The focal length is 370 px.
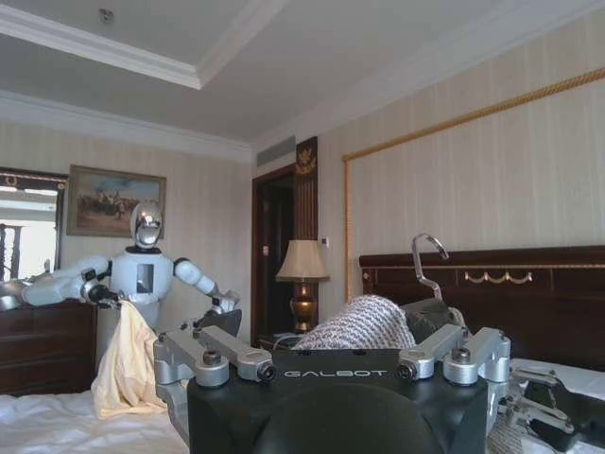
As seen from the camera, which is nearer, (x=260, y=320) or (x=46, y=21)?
(x=46, y=21)

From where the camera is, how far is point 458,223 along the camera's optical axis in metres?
2.190

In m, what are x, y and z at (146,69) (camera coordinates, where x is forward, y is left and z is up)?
(2.675, 1.140, 1.178)

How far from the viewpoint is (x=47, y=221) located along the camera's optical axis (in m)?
3.034

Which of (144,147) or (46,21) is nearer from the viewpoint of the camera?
(46,21)

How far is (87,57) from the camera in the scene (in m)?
2.456

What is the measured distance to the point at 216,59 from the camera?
2612mm

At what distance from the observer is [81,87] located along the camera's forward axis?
287.6cm

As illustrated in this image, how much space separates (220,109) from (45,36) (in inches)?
52.76

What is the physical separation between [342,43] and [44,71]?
2.113 meters

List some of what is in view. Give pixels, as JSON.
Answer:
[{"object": "silver hook", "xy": [417, 259]}, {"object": "bunched fabric", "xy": [359, 326]}]

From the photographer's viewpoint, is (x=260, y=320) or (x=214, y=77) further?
(x=260, y=320)

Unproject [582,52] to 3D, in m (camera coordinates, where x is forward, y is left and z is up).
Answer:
(1.736, -1.303, 0.844)

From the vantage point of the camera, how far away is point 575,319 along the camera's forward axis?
165.7 centimetres

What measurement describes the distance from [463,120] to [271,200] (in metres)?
2.441

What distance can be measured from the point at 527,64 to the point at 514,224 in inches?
32.89

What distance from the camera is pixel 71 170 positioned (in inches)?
125.71

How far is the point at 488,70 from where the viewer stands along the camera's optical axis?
2.095 metres
